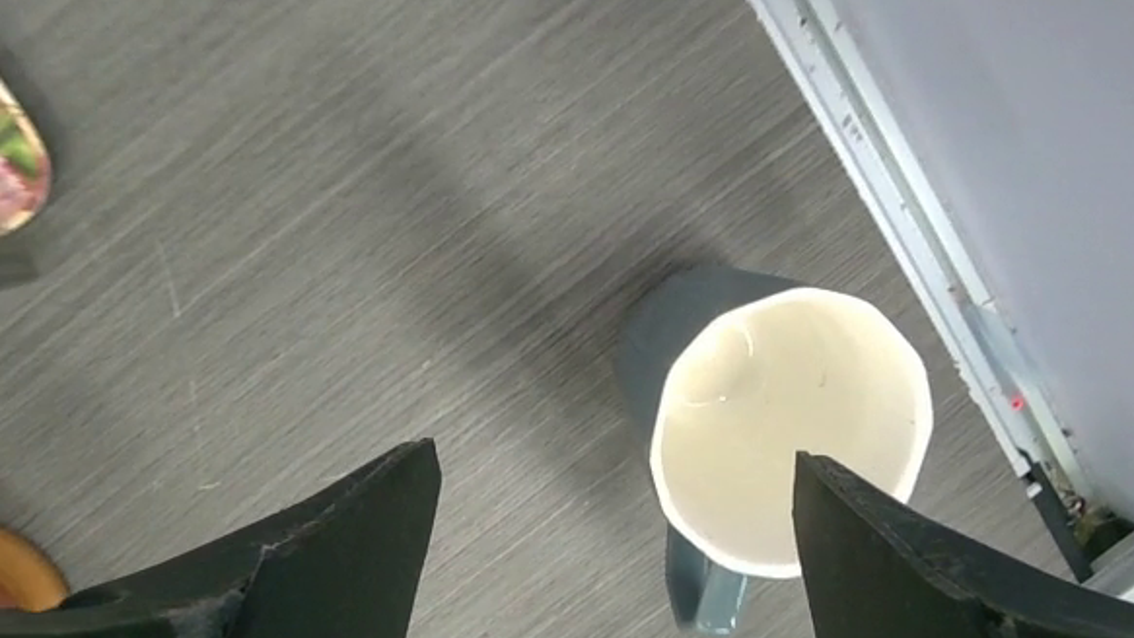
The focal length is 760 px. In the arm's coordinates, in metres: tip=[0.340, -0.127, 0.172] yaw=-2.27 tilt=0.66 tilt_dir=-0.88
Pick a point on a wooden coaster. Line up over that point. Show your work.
Wooden coaster: pixel (32, 584)
Going straight down, the gripper lands at: (562, 334)
Offset right in the picture ≈ -0.204 m
Offset up in the picture ≈ -0.091 m
Picture right, in the arm's axes = (cos(yaw), sin(yaw)) = (cos(-2.27), sin(-2.27)) = (-0.644, -0.765)
Picture up, in the arm's axes = (-sin(yaw), cos(yaw)) = (0.765, -0.644)
Move = offset right * picture right + offset up * picture up = -0.204 * (-0.644, -0.765) + (-0.091) * (0.765, -0.644) = (0.062, 0.215) m
New position = tip + move = (0.340, -0.127) + (0.062, 0.215) = (0.402, 0.088) m
Length of the move = sqrt(0.062^2 + 0.215^2) = 0.224 m
Lined up already (within 0.02 m)? 0.224 >= 0.02, so no
